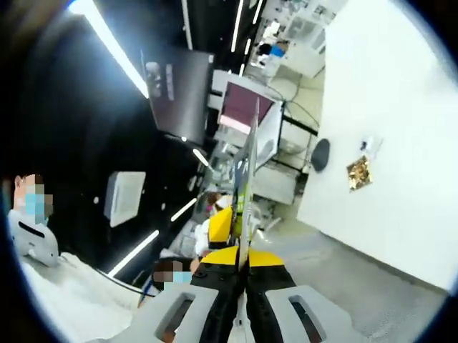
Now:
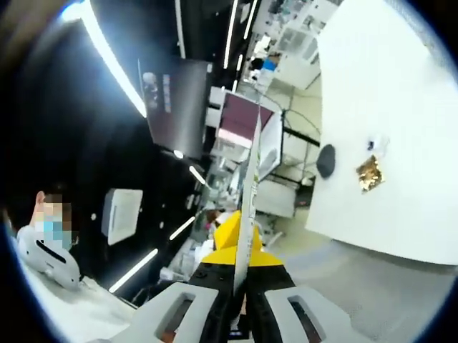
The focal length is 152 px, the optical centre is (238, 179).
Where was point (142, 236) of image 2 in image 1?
[144, 218]
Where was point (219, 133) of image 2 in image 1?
[221, 119]
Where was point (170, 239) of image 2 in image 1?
[171, 220]
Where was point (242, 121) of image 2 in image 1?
[243, 110]
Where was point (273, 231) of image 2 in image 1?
[271, 216]
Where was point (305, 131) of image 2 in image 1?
[307, 121]
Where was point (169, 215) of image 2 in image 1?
[171, 197]
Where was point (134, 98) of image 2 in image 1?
[138, 83]
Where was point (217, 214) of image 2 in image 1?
[218, 196]
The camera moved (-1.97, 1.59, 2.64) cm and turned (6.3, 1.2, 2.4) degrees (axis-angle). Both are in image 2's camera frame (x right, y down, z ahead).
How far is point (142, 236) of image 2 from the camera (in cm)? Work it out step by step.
Match in image 1: (144, 218)
Lens distortion: too large to triangulate
Depth: about 293.9 cm
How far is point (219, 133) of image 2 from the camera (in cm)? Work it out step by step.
Match in image 1: (221, 119)
Lens distortion: small
With the camera's turn undone = (221, 119) rotated by (-6.3, -1.2, -2.4) degrees = (216, 138)
Shift in y = 138 - 133 = 5 px, too small to triangulate
Depth: about 80.8 cm
